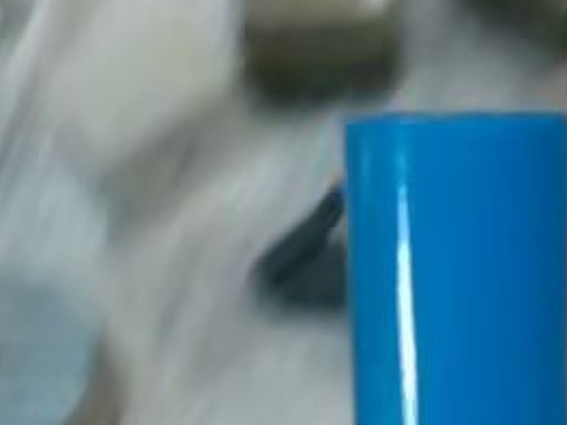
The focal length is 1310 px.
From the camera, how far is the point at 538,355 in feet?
0.26

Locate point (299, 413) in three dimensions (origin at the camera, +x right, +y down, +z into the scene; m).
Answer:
(0.004, 0.049, 0.316)

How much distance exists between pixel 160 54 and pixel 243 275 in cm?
5.8

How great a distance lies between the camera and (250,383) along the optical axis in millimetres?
320

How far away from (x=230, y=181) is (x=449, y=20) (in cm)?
7.3

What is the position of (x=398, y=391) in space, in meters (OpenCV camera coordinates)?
(0.007, 0.011, 0.080)

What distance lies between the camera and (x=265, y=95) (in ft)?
1.09

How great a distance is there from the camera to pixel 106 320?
0.33 meters

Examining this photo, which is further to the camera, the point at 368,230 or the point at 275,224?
the point at 275,224

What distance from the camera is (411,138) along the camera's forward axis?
3.15 inches

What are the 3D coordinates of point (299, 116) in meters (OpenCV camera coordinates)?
(0.004, -0.025, 0.345)

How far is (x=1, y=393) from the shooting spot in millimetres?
298

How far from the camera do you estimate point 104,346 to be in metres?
0.33

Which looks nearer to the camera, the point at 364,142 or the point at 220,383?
the point at 364,142

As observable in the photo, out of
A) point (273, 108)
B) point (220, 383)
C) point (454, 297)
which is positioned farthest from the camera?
point (273, 108)

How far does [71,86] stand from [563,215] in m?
0.25

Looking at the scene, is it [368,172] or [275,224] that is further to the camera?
[275,224]

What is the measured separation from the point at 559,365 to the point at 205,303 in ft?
0.83

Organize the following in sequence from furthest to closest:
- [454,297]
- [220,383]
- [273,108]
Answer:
[273,108] → [220,383] → [454,297]

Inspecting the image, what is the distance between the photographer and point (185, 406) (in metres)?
0.32

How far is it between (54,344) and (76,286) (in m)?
0.04

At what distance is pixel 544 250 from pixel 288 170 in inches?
10.31

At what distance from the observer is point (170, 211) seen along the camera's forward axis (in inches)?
13.27
